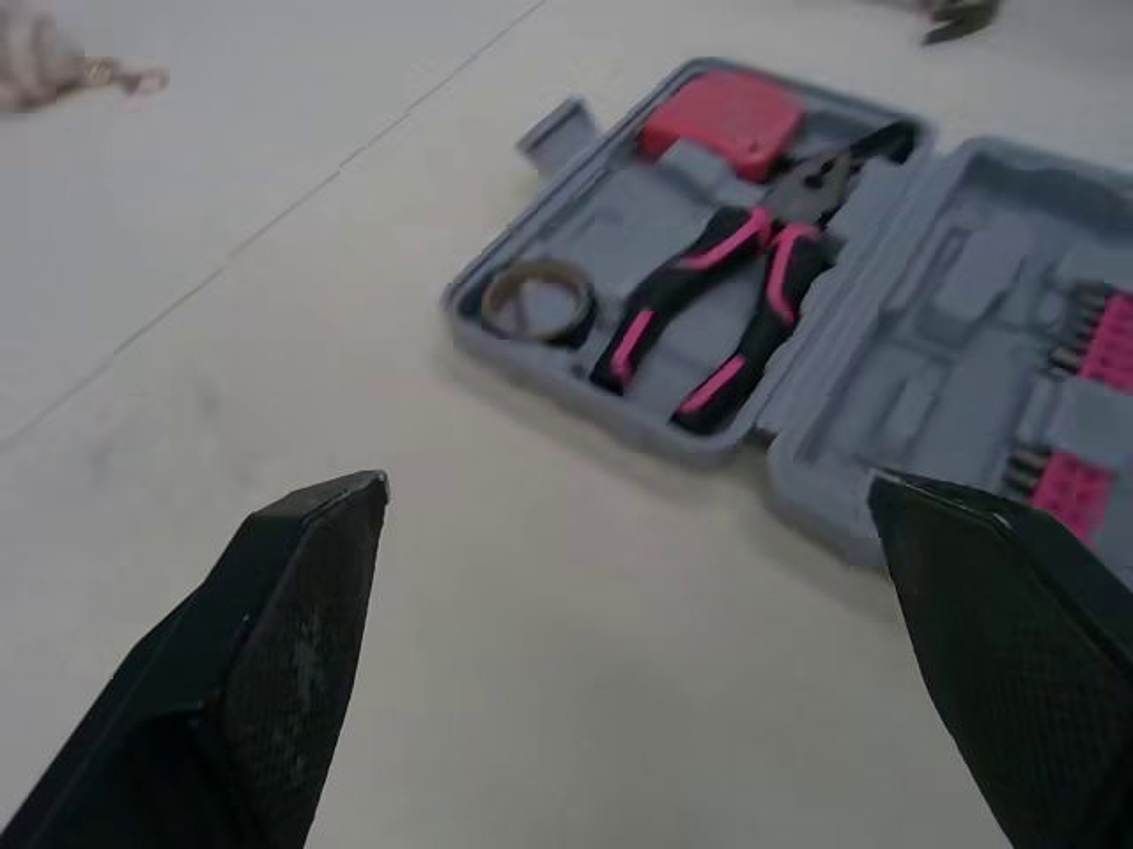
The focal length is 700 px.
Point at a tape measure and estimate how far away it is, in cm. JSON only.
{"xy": [724, 122], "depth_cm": 29.7}
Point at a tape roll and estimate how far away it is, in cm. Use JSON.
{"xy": [535, 298], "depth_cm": 25.6}
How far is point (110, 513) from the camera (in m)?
0.235
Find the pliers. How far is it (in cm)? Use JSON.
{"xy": [779, 283], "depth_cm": 24.4}
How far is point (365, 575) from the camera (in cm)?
9.1
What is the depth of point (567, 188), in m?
0.284
